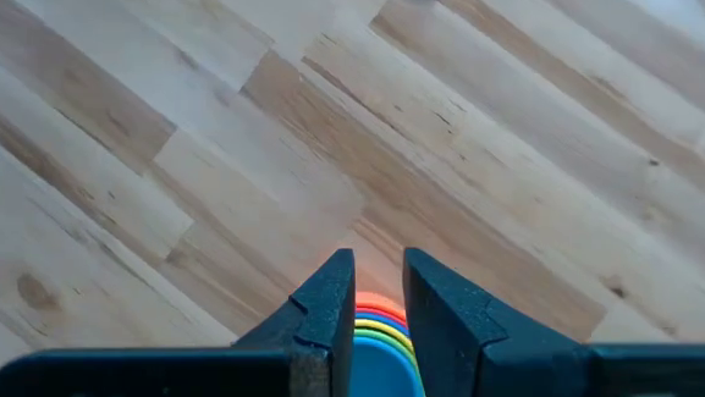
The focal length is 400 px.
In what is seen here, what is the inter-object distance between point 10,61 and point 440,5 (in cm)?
31.0

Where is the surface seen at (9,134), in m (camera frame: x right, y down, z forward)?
(-0.246, -0.045, 0.275)

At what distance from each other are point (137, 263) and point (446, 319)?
259 millimetres

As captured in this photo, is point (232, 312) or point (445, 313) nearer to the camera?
point (445, 313)

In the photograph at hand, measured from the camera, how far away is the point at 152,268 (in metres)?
0.27

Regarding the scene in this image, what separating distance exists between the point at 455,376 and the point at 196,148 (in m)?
0.25

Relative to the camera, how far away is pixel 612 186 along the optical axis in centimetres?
26.8

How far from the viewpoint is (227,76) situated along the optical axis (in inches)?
10.81

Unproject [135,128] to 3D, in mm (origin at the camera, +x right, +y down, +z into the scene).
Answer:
(-153, -49, 274)

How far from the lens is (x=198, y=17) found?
27.6cm

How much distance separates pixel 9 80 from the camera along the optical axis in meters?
0.28

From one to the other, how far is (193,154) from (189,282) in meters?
0.09

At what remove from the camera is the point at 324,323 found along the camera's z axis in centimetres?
6.5

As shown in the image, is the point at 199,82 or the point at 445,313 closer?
the point at 445,313

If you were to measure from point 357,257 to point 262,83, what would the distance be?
5.39 inches

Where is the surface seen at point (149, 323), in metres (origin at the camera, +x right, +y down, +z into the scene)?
(-0.140, 0.086, 0.269)

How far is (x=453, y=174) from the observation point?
0.885 ft

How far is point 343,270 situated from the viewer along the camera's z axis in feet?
0.29

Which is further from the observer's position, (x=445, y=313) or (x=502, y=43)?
(x=502, y=43)

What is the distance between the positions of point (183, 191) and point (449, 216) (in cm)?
18.3

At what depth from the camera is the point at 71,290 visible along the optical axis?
0.887 feet
